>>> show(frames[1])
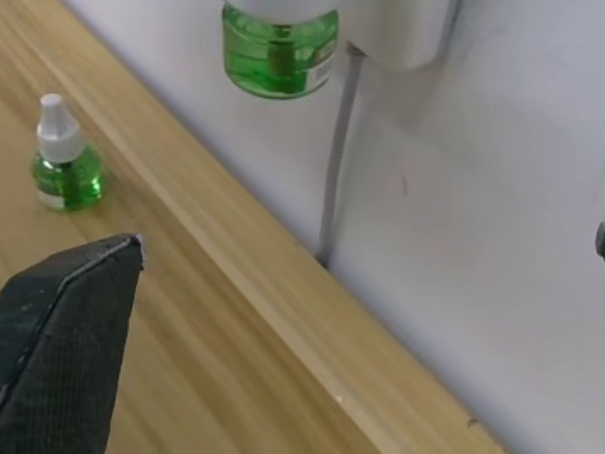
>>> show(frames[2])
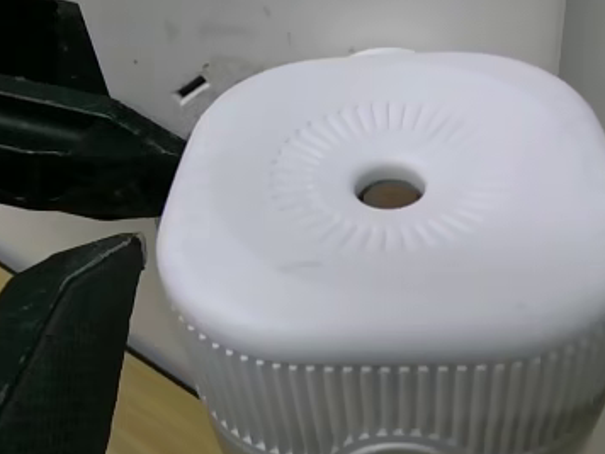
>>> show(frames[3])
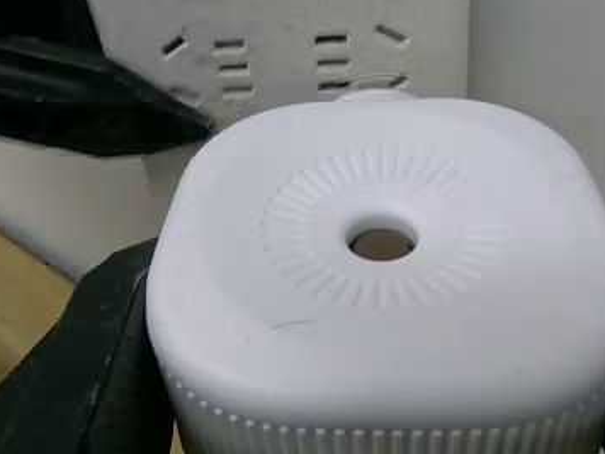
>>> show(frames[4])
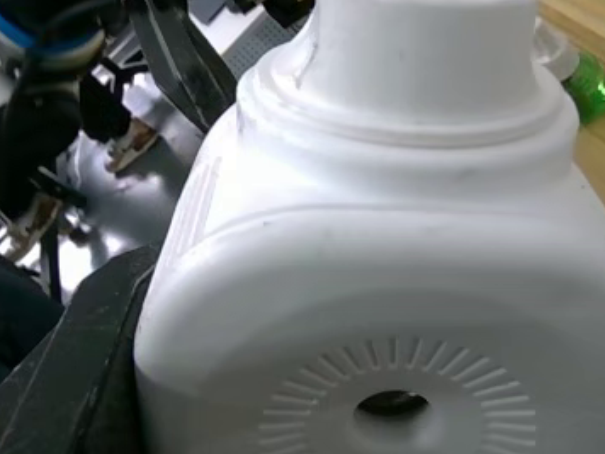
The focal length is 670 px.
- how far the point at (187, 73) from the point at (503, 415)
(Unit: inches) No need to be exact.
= 5
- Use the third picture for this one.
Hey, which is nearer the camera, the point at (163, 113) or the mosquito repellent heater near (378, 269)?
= mosquito repellent heater near (378, 269)
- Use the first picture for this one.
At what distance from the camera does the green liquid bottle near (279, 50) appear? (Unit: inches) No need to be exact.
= 9
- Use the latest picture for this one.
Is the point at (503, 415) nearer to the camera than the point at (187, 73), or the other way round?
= point at (503, 415)
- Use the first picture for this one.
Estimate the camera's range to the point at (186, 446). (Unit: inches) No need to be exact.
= 13
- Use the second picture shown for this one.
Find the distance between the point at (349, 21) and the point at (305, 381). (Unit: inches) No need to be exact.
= 3
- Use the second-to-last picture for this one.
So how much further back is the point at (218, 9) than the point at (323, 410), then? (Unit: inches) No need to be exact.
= 4
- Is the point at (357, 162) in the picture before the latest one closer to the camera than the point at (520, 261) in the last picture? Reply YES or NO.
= NO
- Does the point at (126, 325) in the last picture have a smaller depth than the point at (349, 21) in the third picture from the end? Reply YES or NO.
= YES
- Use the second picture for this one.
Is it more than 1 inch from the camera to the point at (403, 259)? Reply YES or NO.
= YES
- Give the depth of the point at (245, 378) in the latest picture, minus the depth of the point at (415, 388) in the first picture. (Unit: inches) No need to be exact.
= -12
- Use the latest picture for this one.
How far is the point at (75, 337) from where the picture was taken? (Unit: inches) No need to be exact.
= 3
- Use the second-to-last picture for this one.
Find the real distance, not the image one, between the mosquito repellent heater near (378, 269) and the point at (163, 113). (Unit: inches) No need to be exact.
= 4
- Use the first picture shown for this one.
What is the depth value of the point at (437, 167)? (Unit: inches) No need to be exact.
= 12
